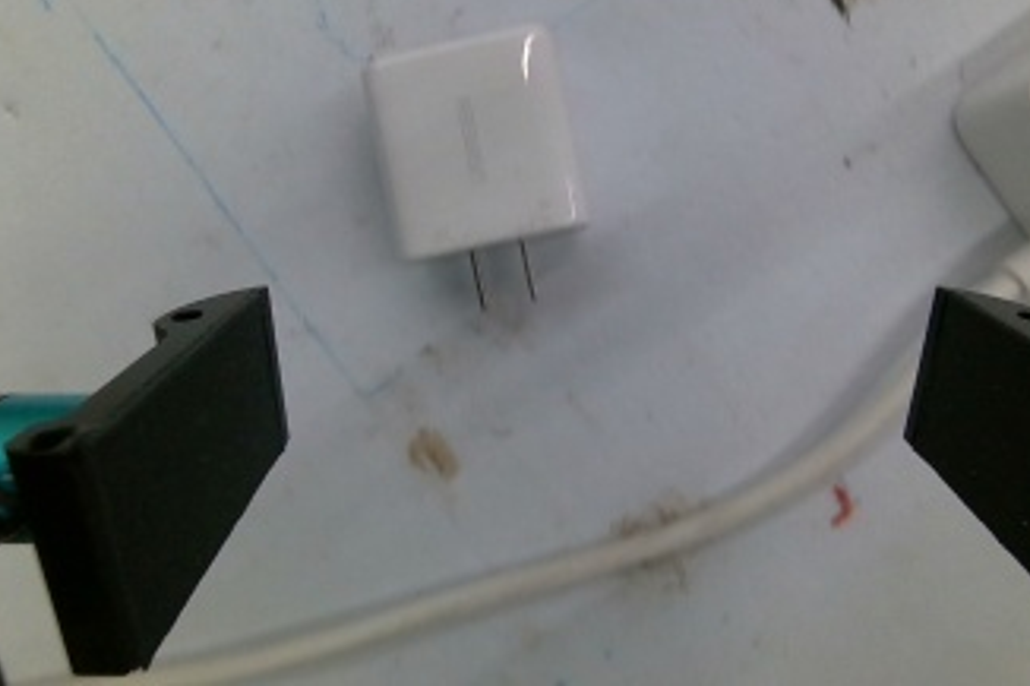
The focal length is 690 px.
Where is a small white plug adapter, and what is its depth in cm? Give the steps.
Position in the image: (478, 143)
Edges: (386, 192), (574, 152)
Size in the image = sqrt((574 - 386)**2 + (192 - 152)**2) = 192 px
Physical size ~ 4.5 cm
Depth = focal length * physical size / size in the image = 690 * 4.5 / 192 = 16.2 cm
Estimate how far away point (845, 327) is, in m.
0.185
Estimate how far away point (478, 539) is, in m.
0.190
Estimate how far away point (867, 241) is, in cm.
18.4
